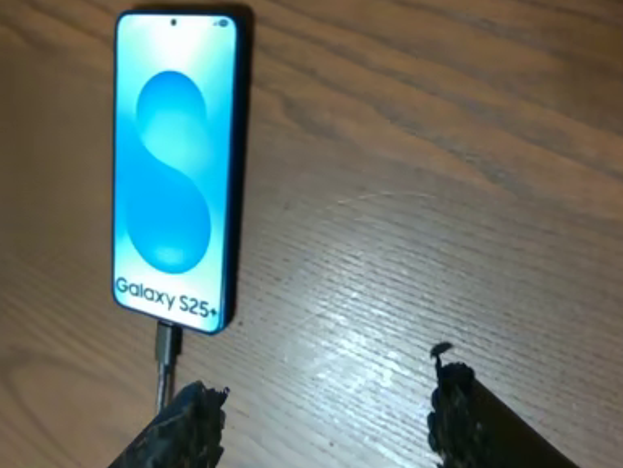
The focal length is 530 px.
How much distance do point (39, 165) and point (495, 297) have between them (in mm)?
264

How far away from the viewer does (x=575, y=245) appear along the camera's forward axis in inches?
8.01

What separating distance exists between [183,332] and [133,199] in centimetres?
7.7

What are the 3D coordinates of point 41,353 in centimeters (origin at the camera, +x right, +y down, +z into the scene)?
(-17.6, 7.8, 34.0)

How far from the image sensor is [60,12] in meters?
0.28

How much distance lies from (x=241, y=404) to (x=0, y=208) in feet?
0.65

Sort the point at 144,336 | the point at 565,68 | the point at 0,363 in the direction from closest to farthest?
the point at 565,68, the point at 144,336, the point at 0,363

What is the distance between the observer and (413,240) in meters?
0.23

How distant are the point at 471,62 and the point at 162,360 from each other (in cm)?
22.1

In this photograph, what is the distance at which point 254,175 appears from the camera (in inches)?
9.97

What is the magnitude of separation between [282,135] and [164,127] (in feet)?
0.20

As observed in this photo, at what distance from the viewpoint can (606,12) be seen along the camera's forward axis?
0.19 metres

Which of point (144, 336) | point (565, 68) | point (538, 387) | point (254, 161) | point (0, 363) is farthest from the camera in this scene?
point (0, 363)

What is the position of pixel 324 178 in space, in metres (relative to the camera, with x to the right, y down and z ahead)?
(0.006, -0.025, 0.240)

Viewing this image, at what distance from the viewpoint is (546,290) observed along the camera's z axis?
0.21 meters

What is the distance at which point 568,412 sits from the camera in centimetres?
21.6

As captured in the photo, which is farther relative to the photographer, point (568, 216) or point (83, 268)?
point (83, 268)

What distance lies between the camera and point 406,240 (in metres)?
0.23

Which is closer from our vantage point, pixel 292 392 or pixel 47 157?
pixel 292 392

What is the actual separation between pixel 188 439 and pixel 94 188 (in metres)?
0.25

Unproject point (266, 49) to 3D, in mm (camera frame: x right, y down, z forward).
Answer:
(-21, -84, 239)

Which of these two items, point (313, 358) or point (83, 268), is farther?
point (83, 268)

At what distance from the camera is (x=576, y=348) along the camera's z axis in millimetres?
210
